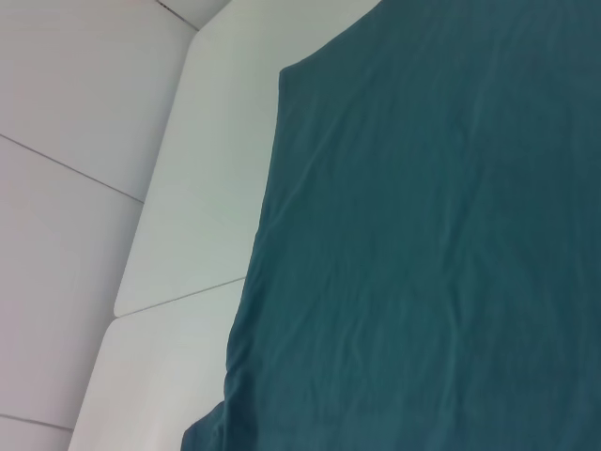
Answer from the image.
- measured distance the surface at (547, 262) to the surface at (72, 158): 81 centimeters
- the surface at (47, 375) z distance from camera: 85 centimeters
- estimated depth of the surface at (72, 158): 95 centimeters
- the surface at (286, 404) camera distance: 49 centimeters
